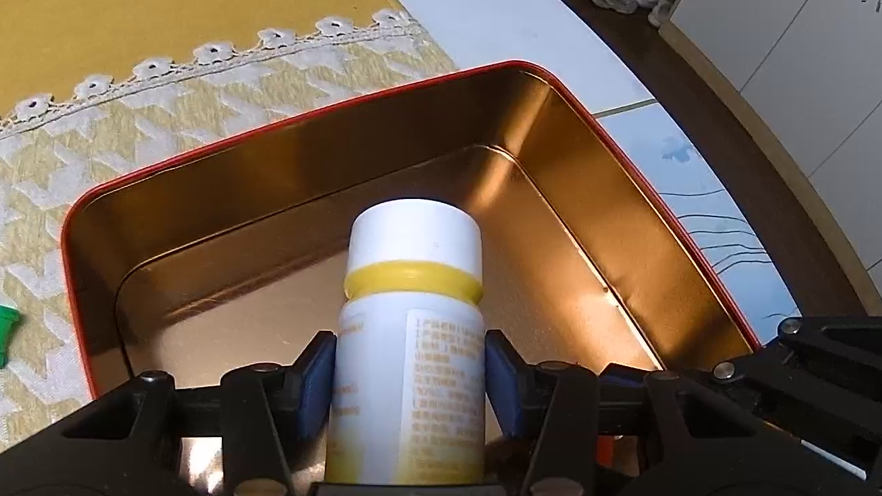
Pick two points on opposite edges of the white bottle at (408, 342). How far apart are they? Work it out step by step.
True size: about 3.9 cm
Edges: (338, 339), (484, 346)
Apparent size = sqrt((484 - 338)^2 + (346 - 339)^2) = 146 px
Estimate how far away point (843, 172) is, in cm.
122.7
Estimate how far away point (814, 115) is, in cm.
127.3
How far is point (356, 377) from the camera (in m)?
0.12
